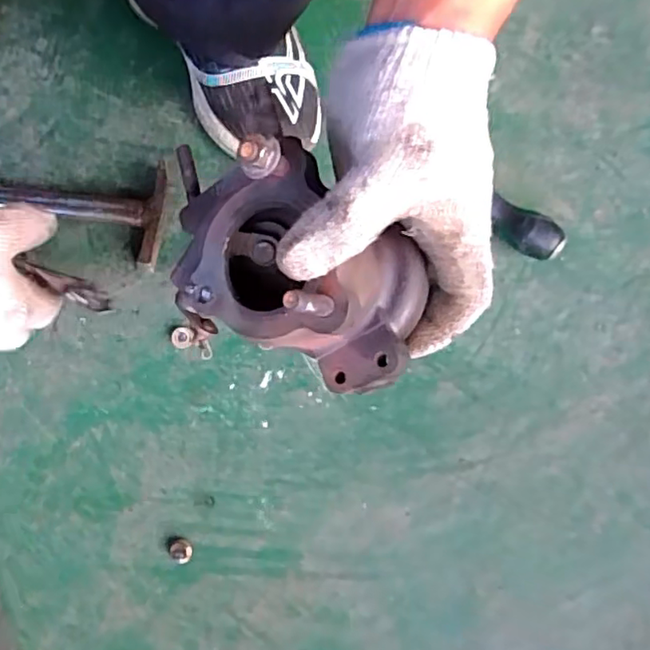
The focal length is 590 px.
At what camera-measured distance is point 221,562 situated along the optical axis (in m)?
0.45

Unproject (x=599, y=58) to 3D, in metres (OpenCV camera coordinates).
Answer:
(0.262, -0.264, 0.635)

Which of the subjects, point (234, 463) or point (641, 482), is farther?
point (641, 482)

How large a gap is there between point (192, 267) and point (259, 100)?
238 millimetres

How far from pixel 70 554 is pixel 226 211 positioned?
300 mm

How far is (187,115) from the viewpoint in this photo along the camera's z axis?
21.36 inches

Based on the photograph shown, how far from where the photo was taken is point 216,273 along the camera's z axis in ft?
1.02

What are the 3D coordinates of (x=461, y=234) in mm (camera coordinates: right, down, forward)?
(63, -44, 303)

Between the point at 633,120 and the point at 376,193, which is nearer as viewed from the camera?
the point at 376,193

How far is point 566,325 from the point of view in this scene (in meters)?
0.54

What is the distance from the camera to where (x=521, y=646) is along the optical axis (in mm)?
475

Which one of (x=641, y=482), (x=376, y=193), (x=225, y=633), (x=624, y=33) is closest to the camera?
(x=376, y=193)

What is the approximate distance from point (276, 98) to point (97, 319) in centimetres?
24.4

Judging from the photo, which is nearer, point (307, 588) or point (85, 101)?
point (307, 588)

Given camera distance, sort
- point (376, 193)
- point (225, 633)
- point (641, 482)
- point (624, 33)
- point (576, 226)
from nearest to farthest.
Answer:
point (376, 193) < point (225, 633) < point (641, 482) < point (576, 226) < point (624, 33)

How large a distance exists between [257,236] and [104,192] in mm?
252

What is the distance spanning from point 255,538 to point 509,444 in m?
0.22

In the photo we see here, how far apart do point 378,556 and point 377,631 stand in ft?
0.17

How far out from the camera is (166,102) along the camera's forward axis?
1.773 feet

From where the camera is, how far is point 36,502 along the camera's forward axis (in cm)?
43.0

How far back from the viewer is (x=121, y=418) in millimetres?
462

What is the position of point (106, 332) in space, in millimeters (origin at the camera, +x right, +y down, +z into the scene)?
(-188, 6, 477)

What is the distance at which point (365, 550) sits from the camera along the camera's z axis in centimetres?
47.0
